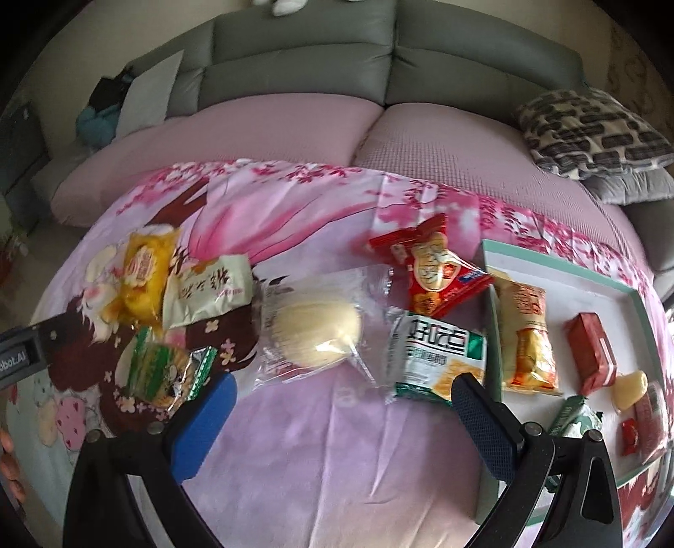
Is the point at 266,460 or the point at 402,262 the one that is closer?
the point at 266,460

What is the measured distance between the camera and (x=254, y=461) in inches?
5.36

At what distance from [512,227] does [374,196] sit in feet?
0.572

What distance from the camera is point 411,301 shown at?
0.187m

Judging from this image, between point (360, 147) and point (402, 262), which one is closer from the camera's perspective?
point (402, 262)

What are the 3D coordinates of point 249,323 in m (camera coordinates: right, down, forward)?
(-0.072, 0.021, 0.193)

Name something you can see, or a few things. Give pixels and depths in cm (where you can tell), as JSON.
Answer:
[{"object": "clear-wrapped bun", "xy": [316, 332]}, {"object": "green-and-white cracker pack", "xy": [442, 358], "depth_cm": 14.9}, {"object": "tray", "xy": [641, 313]}, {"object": "red pouch", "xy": [434, 274], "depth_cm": 17.1}, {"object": "pale packet", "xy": [209, 295], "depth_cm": 18.8}, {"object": "cloth-covered worktop", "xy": [319, 455], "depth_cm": 14.0}]

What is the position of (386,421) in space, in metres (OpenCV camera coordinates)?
(0.028, 0.080, 0.152)

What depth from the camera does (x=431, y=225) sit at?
193 mm

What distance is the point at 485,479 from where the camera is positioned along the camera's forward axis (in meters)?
0.117

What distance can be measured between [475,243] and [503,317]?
104mm

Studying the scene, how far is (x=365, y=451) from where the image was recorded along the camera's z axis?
141 mm

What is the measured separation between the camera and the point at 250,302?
192mm

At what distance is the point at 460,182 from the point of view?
0.328 meters

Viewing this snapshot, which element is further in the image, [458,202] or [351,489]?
[458,202]

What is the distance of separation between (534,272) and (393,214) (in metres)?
0.165

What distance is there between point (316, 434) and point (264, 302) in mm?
93

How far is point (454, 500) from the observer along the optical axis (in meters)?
0.117
